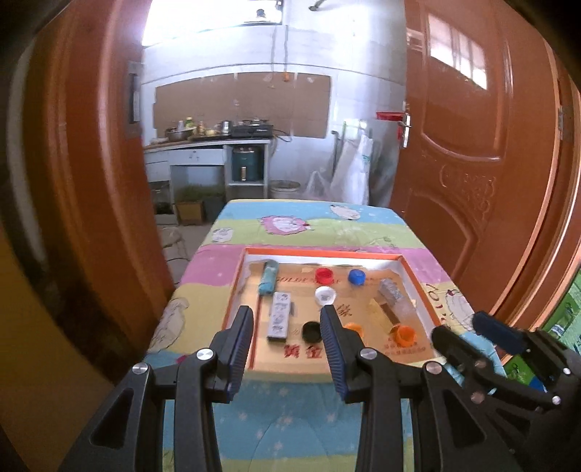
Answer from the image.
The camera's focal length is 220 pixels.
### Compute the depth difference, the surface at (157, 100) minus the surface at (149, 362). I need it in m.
Relative to the surface at (149, 362), the surface at (157, 100) is further back by 1.38 m.

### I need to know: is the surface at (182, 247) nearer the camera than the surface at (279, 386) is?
no

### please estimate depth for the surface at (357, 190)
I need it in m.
The estimated depth of the surface at (357, 190) from the camera is 1.44 m.

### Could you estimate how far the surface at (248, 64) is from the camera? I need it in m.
The camera is separated from the surface at (248, 64) by 1.49 m.

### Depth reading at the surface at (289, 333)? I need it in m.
From the viewpoint of this photo, the surface at (289, 333) is 0.28 m away.

